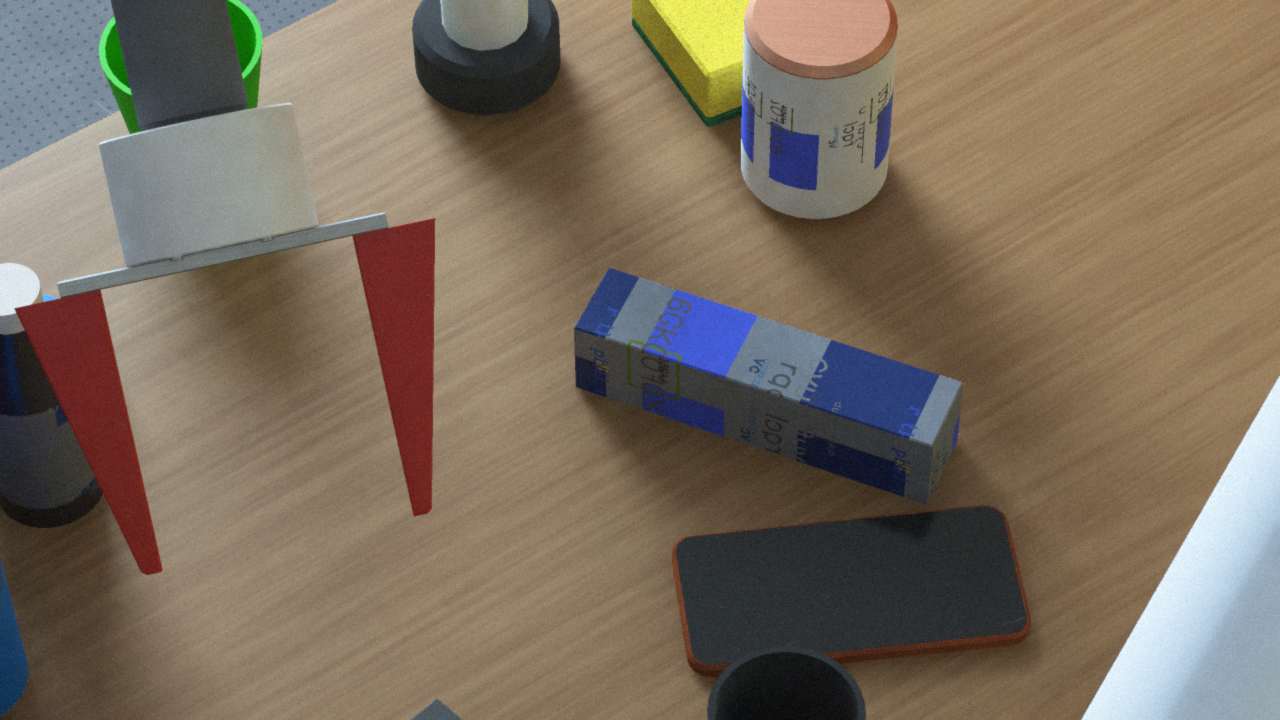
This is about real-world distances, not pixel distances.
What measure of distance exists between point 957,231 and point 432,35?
0.936 ft

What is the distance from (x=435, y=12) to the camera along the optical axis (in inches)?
69.54

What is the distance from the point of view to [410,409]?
128.5 centimetres

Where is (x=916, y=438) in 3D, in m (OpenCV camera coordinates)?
(0.126, 0.036, 1.577)

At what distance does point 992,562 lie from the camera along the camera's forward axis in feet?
5.179

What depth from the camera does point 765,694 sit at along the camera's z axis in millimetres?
1456

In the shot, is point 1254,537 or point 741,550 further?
point 741,550

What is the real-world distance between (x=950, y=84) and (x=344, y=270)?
0.331 meters

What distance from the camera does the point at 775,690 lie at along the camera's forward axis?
145.5 centimetres

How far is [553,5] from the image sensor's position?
1.774 meters

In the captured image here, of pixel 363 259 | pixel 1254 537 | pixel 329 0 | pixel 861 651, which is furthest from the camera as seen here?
pixel 329 0

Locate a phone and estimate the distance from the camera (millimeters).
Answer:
(852, 587), 1570 millimeters

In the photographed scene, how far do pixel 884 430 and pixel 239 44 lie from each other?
15.39 inches

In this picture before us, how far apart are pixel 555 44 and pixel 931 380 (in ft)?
0.969

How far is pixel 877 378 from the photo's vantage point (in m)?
1.599

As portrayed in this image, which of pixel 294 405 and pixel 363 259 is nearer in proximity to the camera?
pixel 363 259

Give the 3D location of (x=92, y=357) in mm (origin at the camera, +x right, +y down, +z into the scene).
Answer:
(-202, -1, 1274)

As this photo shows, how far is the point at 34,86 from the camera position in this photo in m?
2.940

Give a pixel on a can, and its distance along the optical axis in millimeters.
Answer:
(817, 103), 1651 millimeters
